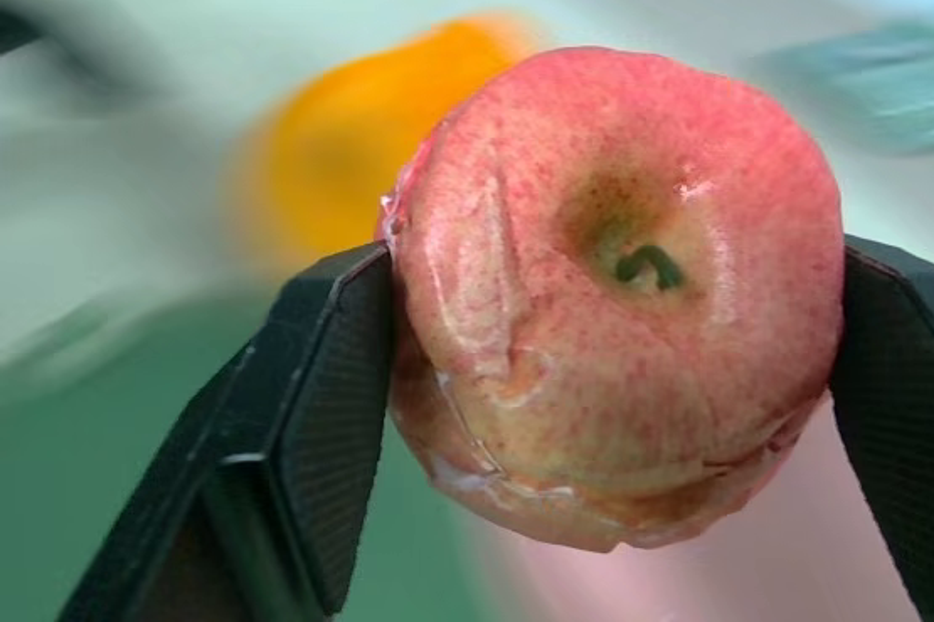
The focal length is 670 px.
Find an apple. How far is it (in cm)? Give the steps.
Location: (618, 289)
Edge pixels: (613, 51), (613, 547)
Span in the image = 547 - 51 = 496 px
Physical span ~ 6.6 cm
Distance = focal length * physical span / span in the image = 670 * 6.6 / 496 = 8.9 cm
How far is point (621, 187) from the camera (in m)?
0.086
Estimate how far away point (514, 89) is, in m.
0.089
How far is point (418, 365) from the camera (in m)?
0.085
